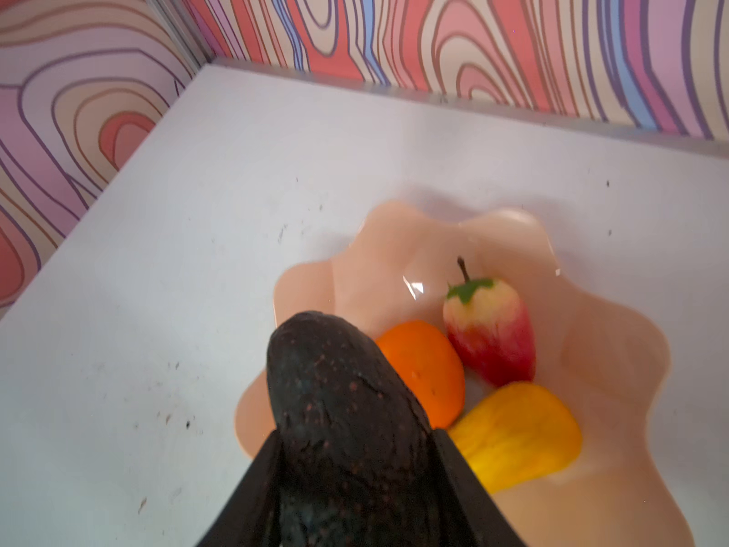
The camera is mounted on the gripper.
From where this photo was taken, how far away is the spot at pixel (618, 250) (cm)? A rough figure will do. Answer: Somewhere near 26 centimeters.
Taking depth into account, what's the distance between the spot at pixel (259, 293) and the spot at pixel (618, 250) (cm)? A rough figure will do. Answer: ~33 centimeters
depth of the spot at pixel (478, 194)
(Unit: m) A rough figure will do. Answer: Around 0.31 meters.
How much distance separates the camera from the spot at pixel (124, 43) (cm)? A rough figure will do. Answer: The camera is 45 centimeters from the spot at pixel (124, 43).
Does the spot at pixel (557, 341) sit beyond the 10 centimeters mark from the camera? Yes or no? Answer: yes
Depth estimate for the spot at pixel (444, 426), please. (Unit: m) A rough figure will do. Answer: It's about 0.19 meters away.
